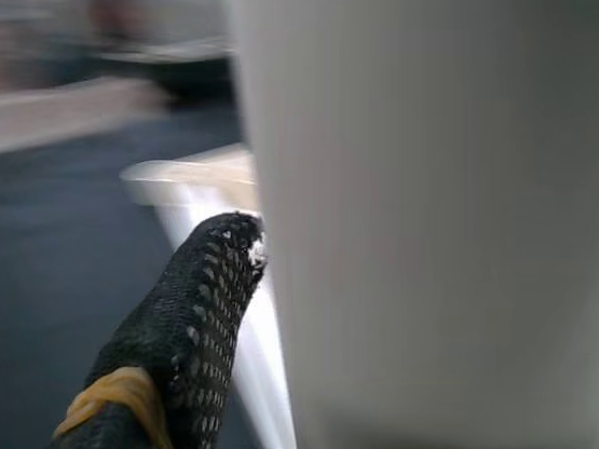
- depth to point (164, 376): 6.7 cm
- point (536, 349) z distance from camera: 6.1 cm
- range to point (486, 328): 6.0 cm
- measured distance point (486, 328) to point (229, 347): 4.0 cm
- sensor-to-point (450, 182) distance: 5.2 cm
- which farther point (229, 347) or point (498, 17): point (229, 347)
- point (566, 362) z distance from camera: 6.2 cm
- 3D dist point (498, 17) to point (450, 182): 1.8 cm
